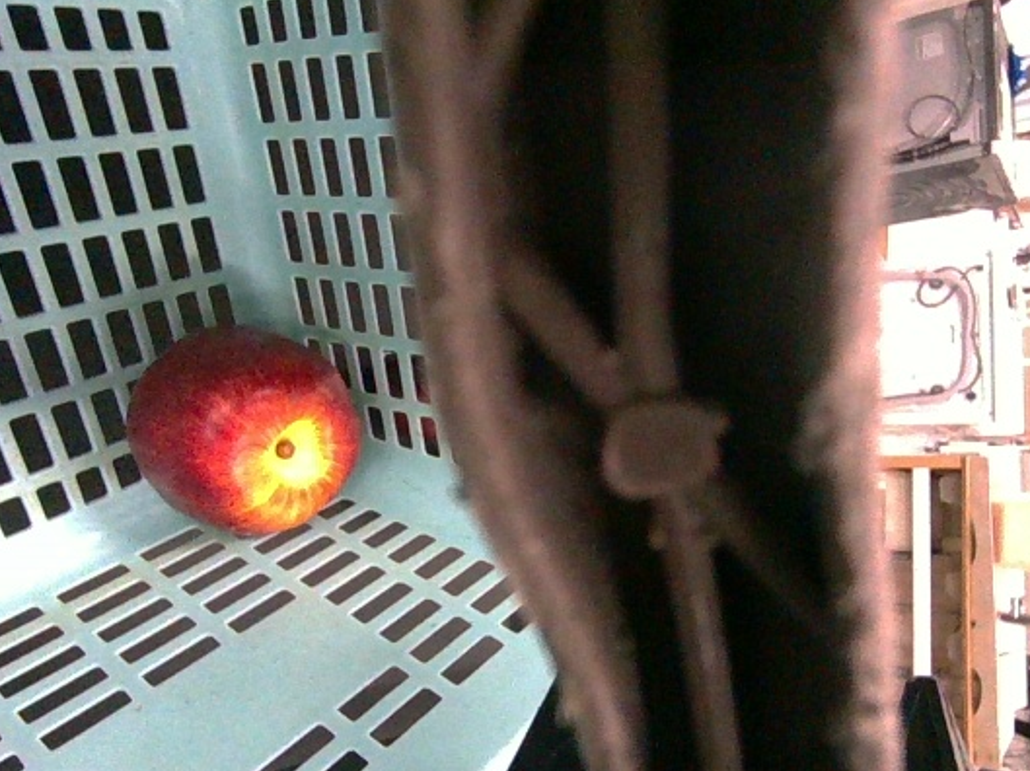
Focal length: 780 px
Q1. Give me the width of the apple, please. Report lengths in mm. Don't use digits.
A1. eighty-one millimetres

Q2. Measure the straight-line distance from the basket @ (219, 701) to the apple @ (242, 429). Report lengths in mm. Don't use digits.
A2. ninety-one millimetres

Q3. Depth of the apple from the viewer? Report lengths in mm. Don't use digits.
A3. two hundred seventy-two millimetres

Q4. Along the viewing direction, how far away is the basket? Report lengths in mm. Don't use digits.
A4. two hundred forty-one millimetres

